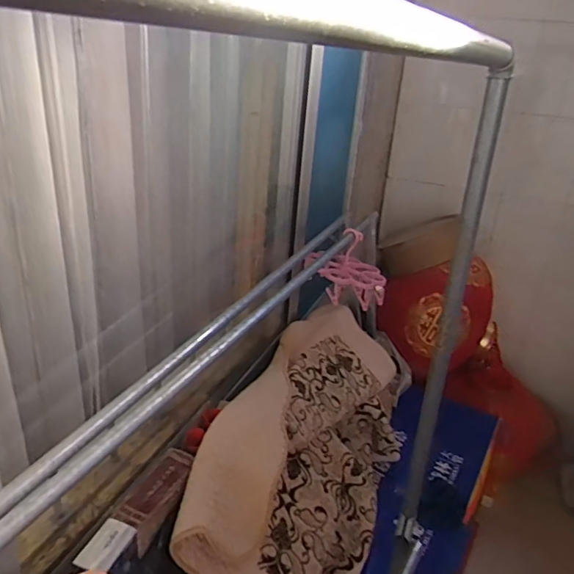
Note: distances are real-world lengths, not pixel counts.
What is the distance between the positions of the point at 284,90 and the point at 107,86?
1.345 feet

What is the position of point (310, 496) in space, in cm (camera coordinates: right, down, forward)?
(5.3, 48.2, 114.1)

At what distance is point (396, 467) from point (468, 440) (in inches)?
9.95

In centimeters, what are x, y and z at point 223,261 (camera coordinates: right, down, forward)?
(-18.0, -7.2, 140.7)

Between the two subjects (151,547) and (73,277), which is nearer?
(151,547)

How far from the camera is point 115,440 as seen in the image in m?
0.619

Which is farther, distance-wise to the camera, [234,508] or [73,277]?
[73,277]

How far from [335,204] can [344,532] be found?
3.204ft

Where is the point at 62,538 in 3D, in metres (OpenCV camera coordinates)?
(-0.382, 0.427, 0.843)

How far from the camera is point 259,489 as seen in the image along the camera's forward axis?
0.934m

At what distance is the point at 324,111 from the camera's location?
1417 mm

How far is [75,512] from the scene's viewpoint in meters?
0.881

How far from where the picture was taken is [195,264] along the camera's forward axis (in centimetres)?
138.2

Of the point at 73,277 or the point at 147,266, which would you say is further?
the point at 147,266

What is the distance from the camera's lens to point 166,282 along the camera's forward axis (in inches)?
53.09

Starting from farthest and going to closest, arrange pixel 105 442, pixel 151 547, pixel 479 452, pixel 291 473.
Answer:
pixel 479 452
pixel 291 473
pixel 151 547
pixel 105 442

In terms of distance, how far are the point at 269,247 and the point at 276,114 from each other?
0.344 m

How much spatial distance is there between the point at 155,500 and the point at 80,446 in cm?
25.6

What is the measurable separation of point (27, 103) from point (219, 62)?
531 mm

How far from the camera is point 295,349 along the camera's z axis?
1.337 m

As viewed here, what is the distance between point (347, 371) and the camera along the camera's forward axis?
1.392 m

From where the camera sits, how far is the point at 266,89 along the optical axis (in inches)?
48.17

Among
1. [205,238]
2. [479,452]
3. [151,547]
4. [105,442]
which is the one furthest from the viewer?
[479,452]
